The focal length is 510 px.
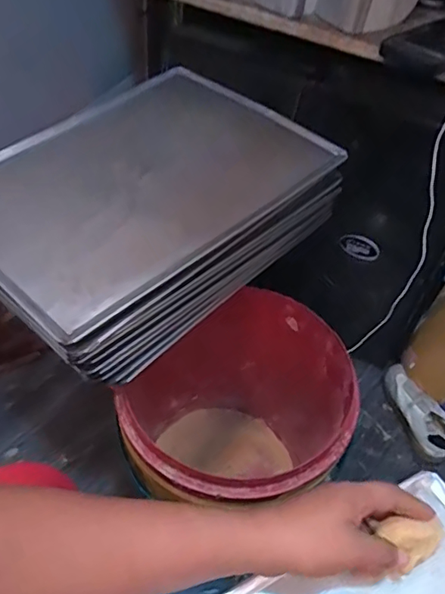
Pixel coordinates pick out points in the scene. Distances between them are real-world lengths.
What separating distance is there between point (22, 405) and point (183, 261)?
560mm

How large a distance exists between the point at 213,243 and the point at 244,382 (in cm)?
32.2

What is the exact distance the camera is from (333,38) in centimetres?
72.8

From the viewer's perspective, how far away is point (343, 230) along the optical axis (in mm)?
884

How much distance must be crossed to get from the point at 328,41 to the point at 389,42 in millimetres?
98

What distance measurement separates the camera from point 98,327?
499 mm

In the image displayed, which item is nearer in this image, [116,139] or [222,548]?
[222,548]

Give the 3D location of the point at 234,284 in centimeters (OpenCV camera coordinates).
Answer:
(1.5, -1.3, 67.0)

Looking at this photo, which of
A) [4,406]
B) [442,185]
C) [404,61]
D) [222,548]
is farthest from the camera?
[4,406]

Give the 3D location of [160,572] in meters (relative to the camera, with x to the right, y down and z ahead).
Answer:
(-0.041, 0.180, 0.312)

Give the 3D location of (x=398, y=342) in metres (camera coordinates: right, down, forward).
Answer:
(0.328, 0.091, 0.983)

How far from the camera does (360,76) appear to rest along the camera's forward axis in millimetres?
762

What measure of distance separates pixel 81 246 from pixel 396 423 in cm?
68.5

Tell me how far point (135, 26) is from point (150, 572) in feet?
3.287

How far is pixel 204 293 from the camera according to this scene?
2.032 feet

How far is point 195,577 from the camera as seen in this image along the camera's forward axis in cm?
32.8

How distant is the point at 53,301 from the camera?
0.515m

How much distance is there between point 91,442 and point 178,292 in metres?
0.490

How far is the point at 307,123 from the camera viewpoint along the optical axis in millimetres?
826

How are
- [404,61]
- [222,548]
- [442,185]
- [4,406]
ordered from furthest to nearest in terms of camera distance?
1. [4,406]
2. [442,185]
3. [404,61]
4. [222,548]

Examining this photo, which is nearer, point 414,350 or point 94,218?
point 94,218

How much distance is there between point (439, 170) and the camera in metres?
0.742

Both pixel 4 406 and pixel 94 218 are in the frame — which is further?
pixel 4 406
